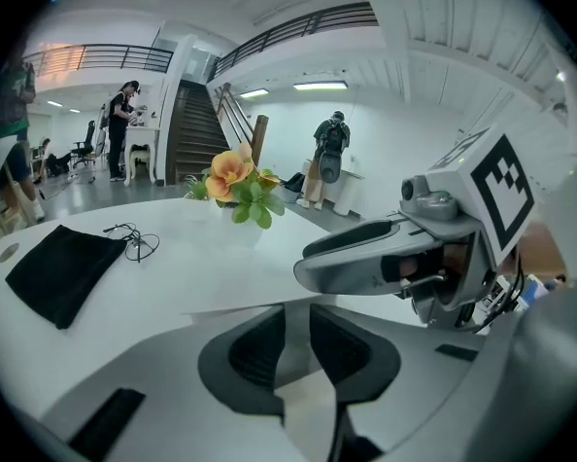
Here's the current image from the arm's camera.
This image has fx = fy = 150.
Prompt: What distance separates the point at x=278, y=110 from the camera?
a: 327 cm b: 600 cm c: 2029 cm d: 1104 cm
Response: a

Prompt: Could you work out the distance between the point at x=232, y=136 and the point at x=317, y=185?
a: 440 cm b: 256 cm
Response: b

Prompt: Is it the point at x=230, y=177 or the point at x=232, y=136 that's farther from the camera?
a: the point at x=230, y=177 b: the point at x=232, y=136
Response: b

Prompt: For this image, determine the depth of the point at x=414, y=158.
a: 106 cm b: 181 cm
Response: b

Prompt: How far does the camera sit from the point at x=179, y=223?
a: 25 cm b: 42 cm
Response: a

